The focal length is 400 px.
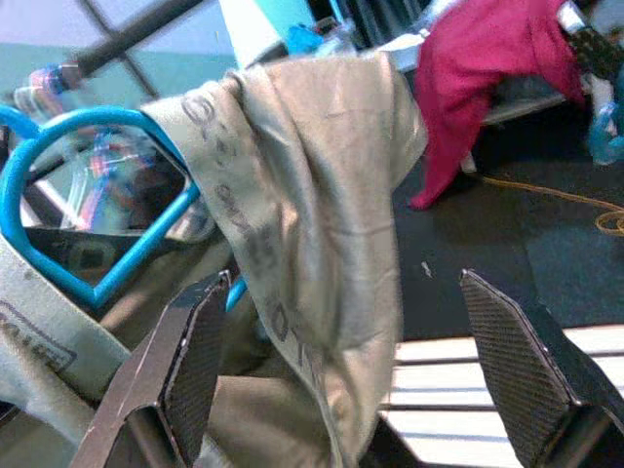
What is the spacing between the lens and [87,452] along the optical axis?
63 millimetres

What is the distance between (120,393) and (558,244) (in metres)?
1.069

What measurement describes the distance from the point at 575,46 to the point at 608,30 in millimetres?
76

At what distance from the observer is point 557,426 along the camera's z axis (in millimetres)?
70

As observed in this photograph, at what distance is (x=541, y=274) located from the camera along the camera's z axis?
900mm

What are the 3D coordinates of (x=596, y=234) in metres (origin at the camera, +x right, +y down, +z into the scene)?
(0.665, 0.016, 0.915)

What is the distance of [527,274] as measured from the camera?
2.997 feet

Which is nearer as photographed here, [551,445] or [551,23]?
[551,445]

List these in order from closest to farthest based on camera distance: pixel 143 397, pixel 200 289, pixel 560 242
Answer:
1. pixel 143 397
2. pixel 200 289
3. pixel 560 242

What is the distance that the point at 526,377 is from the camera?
80mm

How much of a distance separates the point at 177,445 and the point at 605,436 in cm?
7.6

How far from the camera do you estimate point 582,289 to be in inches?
33.28

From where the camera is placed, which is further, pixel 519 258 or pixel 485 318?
pixel 519 258

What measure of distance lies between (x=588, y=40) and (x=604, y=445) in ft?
3.779

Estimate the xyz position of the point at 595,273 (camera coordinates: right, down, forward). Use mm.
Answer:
(621, 100, 857)

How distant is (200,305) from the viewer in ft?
0.293

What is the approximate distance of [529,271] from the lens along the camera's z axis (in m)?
0.917
